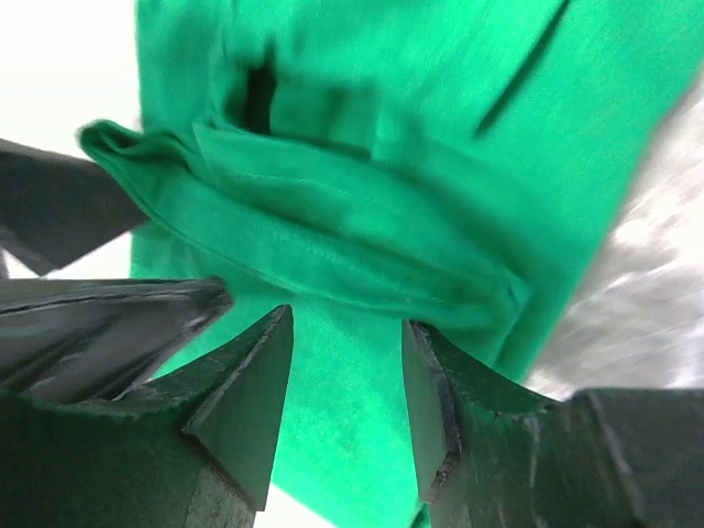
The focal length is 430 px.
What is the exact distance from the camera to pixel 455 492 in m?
0.068

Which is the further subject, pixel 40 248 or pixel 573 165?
pixel 40 248

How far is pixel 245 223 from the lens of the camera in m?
0.169

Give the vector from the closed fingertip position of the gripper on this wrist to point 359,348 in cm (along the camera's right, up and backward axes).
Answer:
(0.5, -1.5, -2.0)

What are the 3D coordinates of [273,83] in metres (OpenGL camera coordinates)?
(-0.032, 0.065, -0.157)

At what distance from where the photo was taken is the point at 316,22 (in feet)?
0.458

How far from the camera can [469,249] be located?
13.8 cm

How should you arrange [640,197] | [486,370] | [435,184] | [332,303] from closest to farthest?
[486,370]
[640,197]
[435,184]
[332,303]

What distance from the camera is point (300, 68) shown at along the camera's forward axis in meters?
0.148

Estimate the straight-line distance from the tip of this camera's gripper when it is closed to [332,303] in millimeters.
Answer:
18

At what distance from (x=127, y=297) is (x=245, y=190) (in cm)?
6.2

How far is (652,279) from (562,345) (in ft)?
0.114

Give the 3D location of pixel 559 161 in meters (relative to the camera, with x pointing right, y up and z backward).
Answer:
(0.056, 0.028, -0.121)

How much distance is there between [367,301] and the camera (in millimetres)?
152

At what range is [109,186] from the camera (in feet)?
0.630

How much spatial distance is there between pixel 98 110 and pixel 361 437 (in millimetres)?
221

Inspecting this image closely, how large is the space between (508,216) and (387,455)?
111mm

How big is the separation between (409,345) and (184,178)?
126mm

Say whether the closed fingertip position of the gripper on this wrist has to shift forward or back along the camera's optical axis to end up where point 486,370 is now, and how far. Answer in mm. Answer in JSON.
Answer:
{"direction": "back", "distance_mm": 59}

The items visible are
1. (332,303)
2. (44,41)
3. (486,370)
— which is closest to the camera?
(486,370)

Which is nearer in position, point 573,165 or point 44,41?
point 573,165

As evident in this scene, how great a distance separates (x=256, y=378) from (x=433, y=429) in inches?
1.66

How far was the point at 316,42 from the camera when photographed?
0.142 metres

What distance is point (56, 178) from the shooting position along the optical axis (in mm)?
181

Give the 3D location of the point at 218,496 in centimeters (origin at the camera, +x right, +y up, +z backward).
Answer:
(-2.5, -4.1, -7.5)

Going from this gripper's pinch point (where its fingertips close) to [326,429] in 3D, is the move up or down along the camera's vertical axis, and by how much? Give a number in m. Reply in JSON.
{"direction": "down", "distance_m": 0.055}
